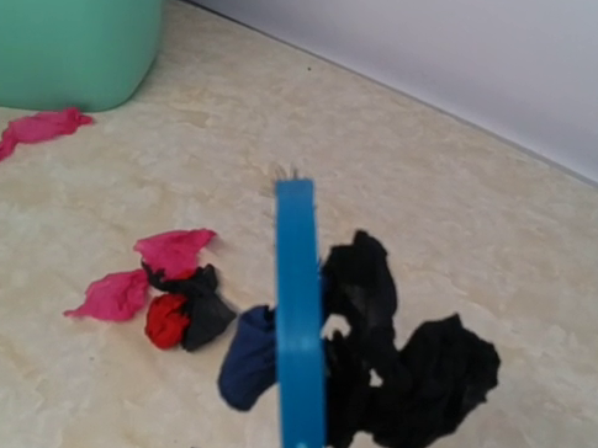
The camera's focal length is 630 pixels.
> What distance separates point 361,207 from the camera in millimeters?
513 millimeters.
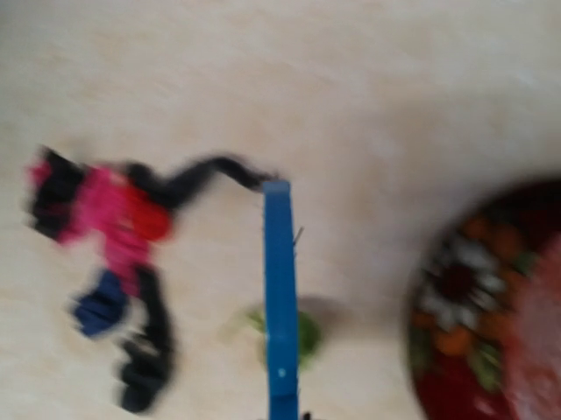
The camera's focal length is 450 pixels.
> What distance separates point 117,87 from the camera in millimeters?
380 millimeters.
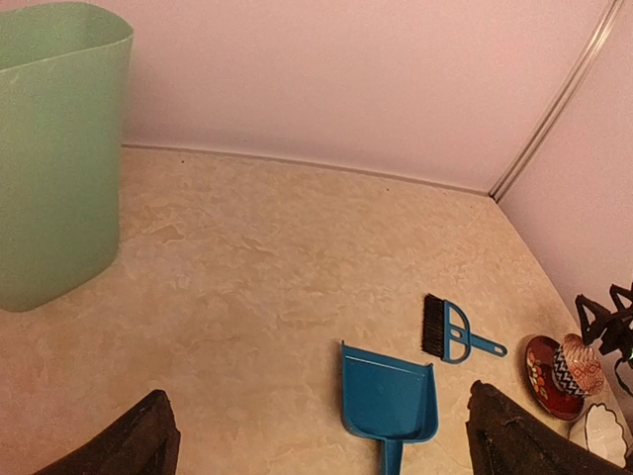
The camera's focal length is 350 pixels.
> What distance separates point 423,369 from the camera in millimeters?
399 millimeters.
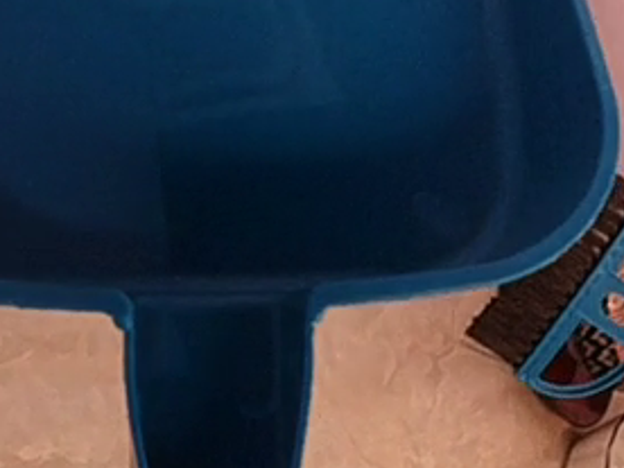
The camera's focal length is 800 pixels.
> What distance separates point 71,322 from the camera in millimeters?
322 millimeters.
